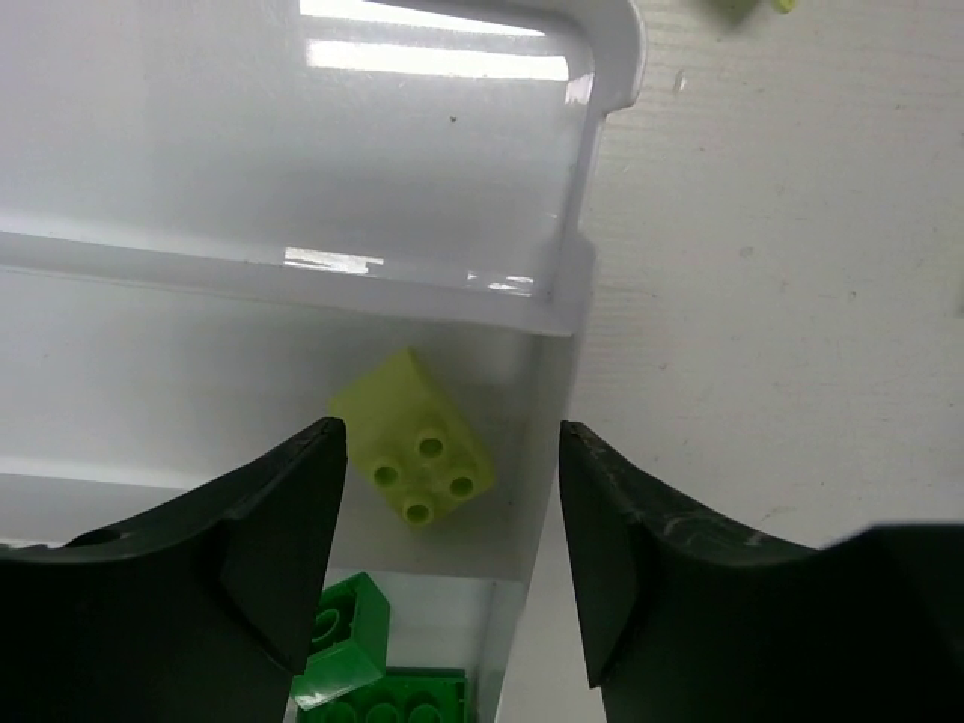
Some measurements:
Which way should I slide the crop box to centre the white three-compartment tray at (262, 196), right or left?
Left.
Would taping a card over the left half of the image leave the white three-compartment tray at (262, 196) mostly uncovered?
No.
